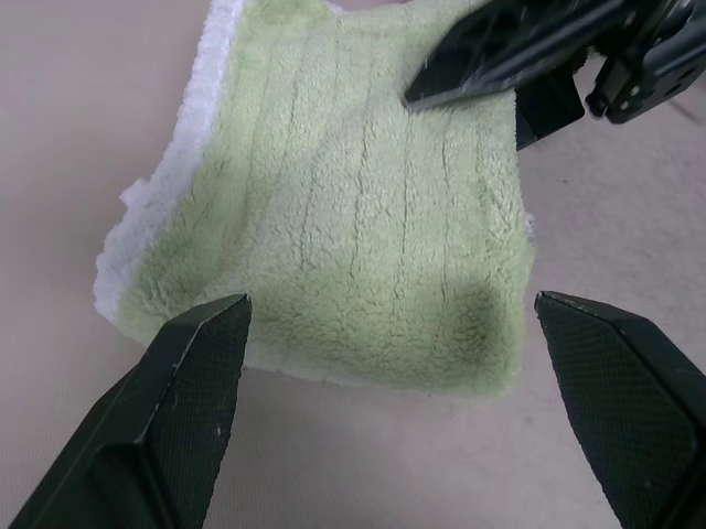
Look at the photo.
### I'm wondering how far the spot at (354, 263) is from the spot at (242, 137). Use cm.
6

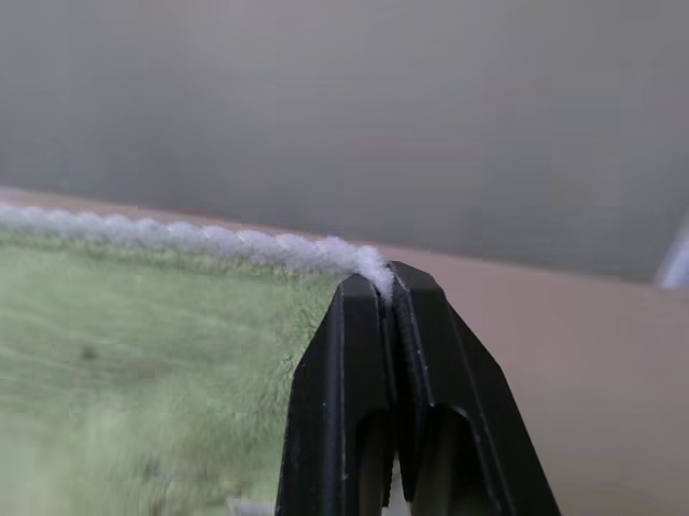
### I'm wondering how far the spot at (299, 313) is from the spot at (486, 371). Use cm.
5

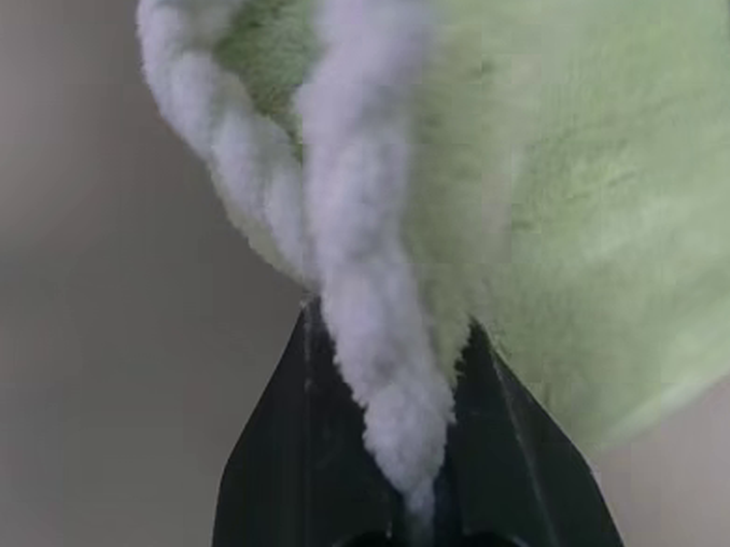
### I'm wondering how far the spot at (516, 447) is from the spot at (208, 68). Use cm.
6

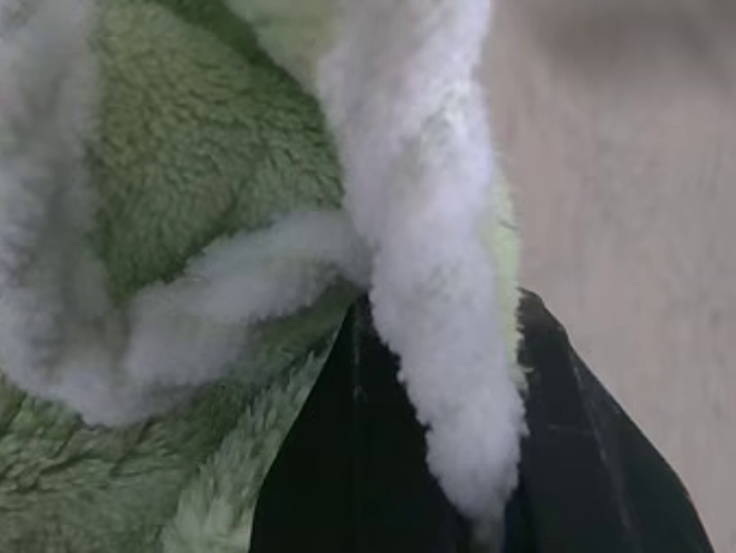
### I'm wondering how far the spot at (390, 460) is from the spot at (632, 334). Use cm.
20

